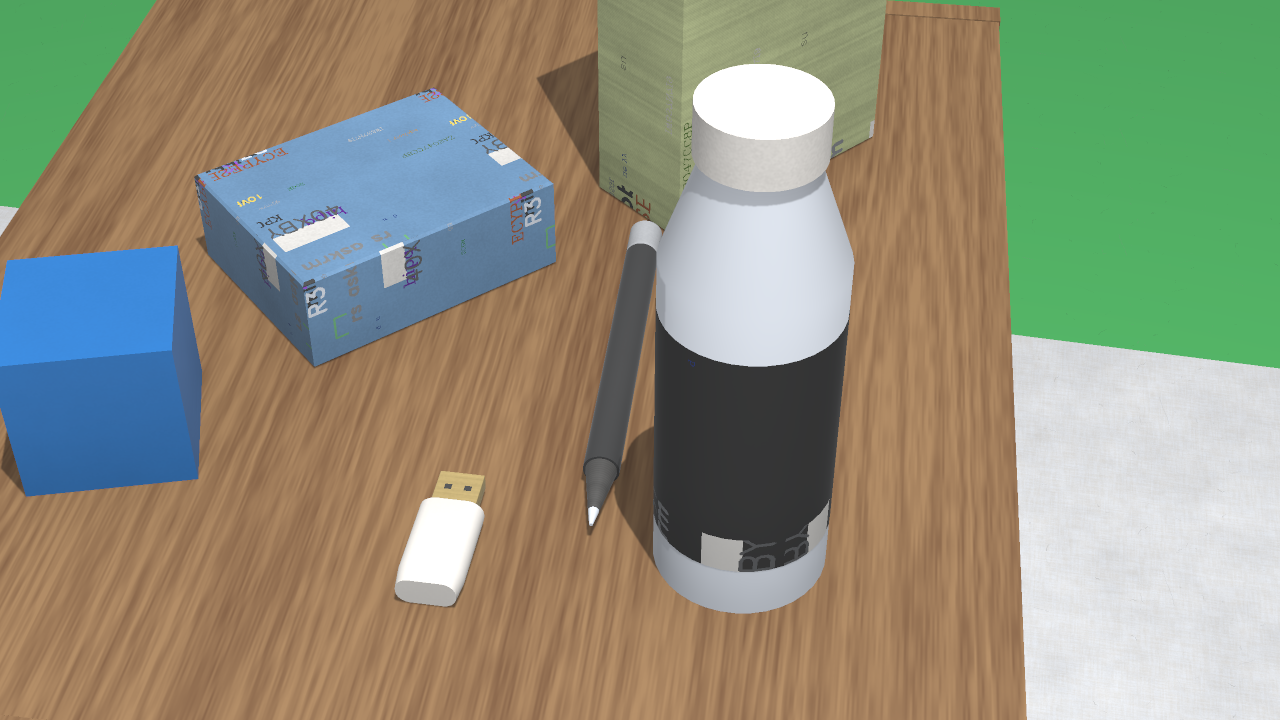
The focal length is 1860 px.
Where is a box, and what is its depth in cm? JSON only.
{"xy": [376, 223], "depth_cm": 53.5}
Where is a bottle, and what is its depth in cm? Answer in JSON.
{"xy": [750, 345], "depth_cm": 40.6}
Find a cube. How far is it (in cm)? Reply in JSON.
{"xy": [99, 370], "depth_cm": 46.9}
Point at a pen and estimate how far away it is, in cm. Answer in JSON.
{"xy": [620, 365], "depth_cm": 51.9}
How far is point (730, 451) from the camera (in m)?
0.427
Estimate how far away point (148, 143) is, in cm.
62.1
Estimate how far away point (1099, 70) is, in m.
3.279
